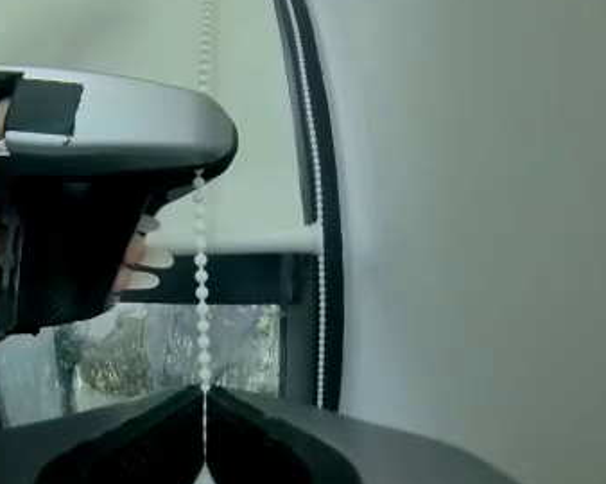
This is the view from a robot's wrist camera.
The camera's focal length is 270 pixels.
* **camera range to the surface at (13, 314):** 0.076 m
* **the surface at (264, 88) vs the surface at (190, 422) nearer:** the surface at (190, 422)
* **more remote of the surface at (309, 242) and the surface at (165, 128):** the surface at (309, 242)
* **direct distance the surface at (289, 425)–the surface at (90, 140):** 0.110 m
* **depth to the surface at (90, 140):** 0.074 m
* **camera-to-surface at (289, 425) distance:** 0.057 m
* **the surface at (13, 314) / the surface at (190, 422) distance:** 0.103 m
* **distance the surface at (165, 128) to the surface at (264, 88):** 0.162 m
